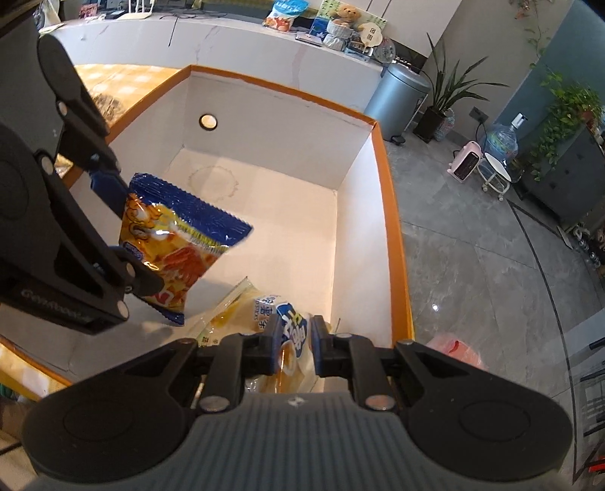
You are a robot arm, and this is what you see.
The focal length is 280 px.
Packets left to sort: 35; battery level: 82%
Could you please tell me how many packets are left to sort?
There are 35 packets left to sort.

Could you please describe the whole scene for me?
A black gripper is holding a small, colorful snack packet over a white box with orange edges, and another packet lies inside the box. The box rests on a yellow and white checked surface. Behind it are a light-colored counter, a grey tiled floor, a metallic bin and some green plants.

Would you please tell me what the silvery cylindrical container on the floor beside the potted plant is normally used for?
It is normally used for holding trash.

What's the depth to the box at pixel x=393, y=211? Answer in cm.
19.5

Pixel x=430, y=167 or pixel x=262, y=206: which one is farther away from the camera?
pixel x=430, y=167

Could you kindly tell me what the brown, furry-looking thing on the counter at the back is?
A teddy bear.

